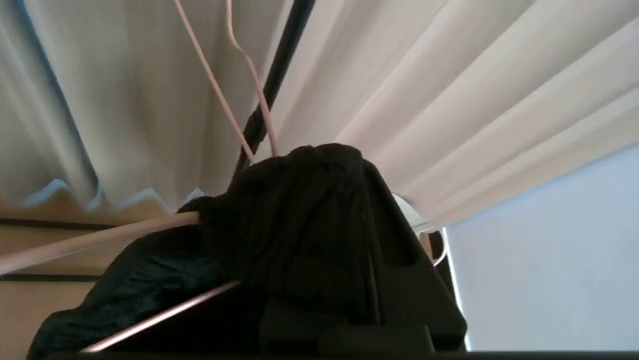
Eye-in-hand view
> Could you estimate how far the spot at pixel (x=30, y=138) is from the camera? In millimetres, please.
Looks like 783 mm.
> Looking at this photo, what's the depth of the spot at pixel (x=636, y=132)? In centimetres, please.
Estimated at 83.6 cm.
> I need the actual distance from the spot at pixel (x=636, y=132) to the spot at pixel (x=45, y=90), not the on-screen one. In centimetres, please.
Around 140.5 cm.
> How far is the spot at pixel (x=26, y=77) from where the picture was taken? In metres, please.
The camera is 0.606 m from the spot at pixel (x=26, y=77).
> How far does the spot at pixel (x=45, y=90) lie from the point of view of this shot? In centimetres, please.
Close to 64.4 cm.
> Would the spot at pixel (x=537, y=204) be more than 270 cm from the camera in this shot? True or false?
false
